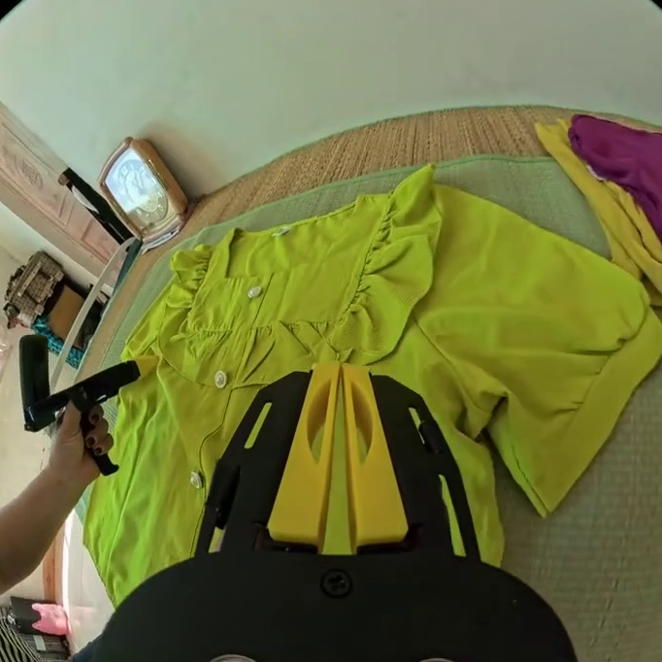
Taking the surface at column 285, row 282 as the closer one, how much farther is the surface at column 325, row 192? about 9.4 cm
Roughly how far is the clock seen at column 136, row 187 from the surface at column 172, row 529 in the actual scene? about 106.4 cm
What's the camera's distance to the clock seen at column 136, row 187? about 77.2 cm
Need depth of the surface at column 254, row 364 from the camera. about 30.3 cm
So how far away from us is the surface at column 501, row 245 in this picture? about 23.4 cm
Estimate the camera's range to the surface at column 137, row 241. about 97.7 cm
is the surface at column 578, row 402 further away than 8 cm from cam yes
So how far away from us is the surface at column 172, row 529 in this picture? about 22.9 cm
